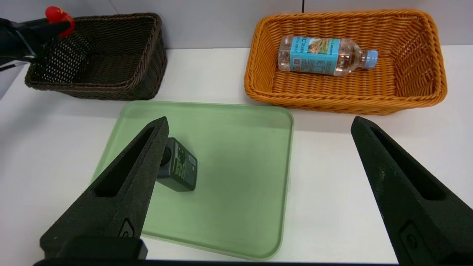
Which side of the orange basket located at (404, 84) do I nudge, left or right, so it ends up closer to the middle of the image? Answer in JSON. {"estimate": "right"}
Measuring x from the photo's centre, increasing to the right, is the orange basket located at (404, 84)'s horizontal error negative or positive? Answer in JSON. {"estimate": "positive"}
